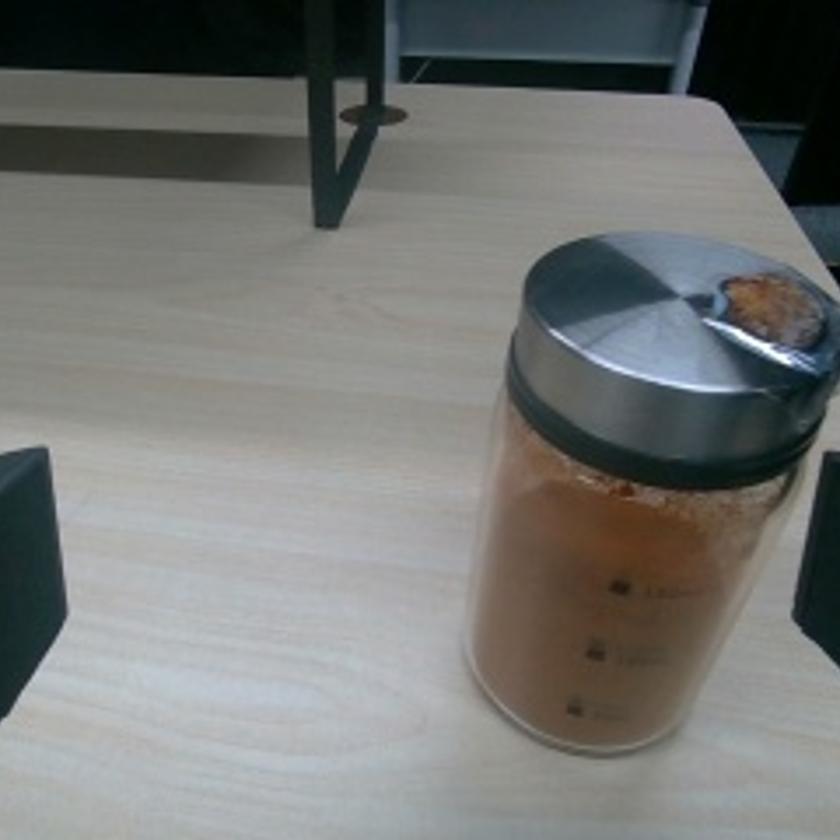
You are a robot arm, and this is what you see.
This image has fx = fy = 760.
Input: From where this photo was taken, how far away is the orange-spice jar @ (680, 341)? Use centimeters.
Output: It's roughly 11.2 cm from the lens.
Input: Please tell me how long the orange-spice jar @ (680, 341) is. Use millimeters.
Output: 105 mm.
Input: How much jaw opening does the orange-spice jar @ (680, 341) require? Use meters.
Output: 0.048 m or so.
